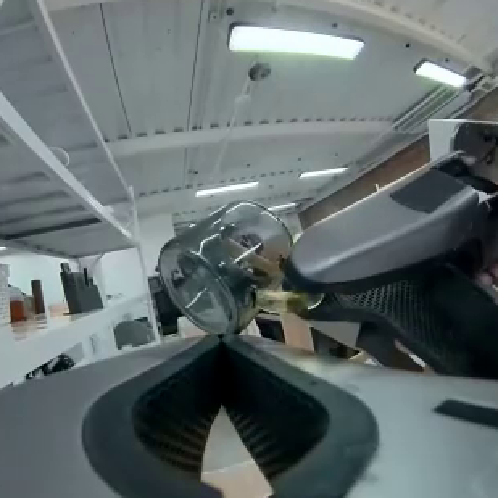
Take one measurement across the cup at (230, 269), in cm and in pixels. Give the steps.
Real span: about 5.3 cm
Edge pixels: (211, 214), (249, 325)
Span in pixels = sqrt((249 - 211)^2 + (325 - 214)^2) = 117 px
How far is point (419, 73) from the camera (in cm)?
196.6
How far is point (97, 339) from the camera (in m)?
1.802
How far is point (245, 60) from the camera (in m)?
2.085
